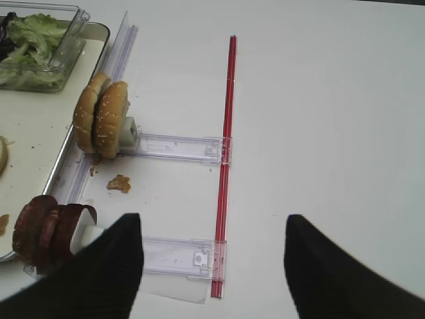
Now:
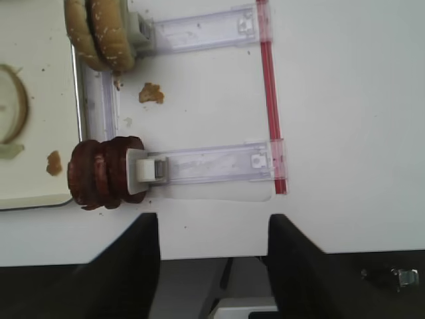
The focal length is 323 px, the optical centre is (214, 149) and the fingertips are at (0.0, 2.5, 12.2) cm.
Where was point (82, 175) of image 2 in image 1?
[32, 219]
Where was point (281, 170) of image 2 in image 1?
[219, 271]
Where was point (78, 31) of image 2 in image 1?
[84, 110]
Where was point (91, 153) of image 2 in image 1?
[49, 207]
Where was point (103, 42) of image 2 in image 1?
[100, 122]
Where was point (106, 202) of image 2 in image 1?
[40, 262]
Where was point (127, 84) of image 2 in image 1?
[101, 173]
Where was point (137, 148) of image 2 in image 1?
[91, 216]
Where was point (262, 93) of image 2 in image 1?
[215, 201]
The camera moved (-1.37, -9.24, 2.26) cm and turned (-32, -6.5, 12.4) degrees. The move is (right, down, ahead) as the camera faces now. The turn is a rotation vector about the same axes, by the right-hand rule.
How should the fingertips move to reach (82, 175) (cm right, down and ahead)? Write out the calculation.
Match in image 1: (32, 219)
Lens distortion: small
With the camera's turn undone = (32, 219) rotated by (32, 6.5, -12.4) degrees = (76, 69)
Shift in y = 69 - 175 = -106 px
Pixels from centre = 69 - 149 = -80 px
Depth = (focal length × move down - pixels from centre × move ahead) / shift = (323 × (-9.24) - (-80) × 2.26) / (-106) = (-2984.52 - (-180.8)) / (-106) = -2803.72 / (-106) = 26.5 cm
Right of the camera = (x - centre x) × depth / focal length = (82 - 214) × 26.5 / 323 = -10.8 cm
Down from the camera = (y - centre y) × depth / focal length = (175 - 149) × 26.5 / 323 = 2.1 cm
From the fingertips = (right, down, depth) - fingertips = (-10.8, 2.1, 26.5) - (0.0, 2.5, 12.2) = (-10.8, -0.4, 14.3) cm
Between the fingers? no
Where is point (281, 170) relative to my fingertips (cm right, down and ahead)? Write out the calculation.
Match in image 1: (219, 271)
Lens distortion: small
With the camera's turn undone = (219, 271) rotated by (32, 6.5, -12.4) degrees = (261, 78)
Shift in y = 78 - 170 = -92 px
Pixels from centre = 78 - 149 = -71 px
Depth = (focal length × move down - pixels from centre × move ahead) / shift = (323 × (-9.24) - (-71) × 2.26) / (-92) = (-2984.52 - (-160.46)) / (-92) = -2824.06 / (-92) = 30.7 cm
Right of the camera = (x - centre x) × depth / focal length = (281 - 214) × 30.7 / 323 = 6.4 cm
Down from the camera = (y - centre y) × depth / focal length = (170 - 149) × 30.7 / 323 = 2.0 cm
From the fingertips = (right, down, depth) - fingertips = (6.4, 2.0, 30.7) - (0.0, 2.5, 12.2) = (6.4, -0.5, 18.5) cm
Between the fingers? no
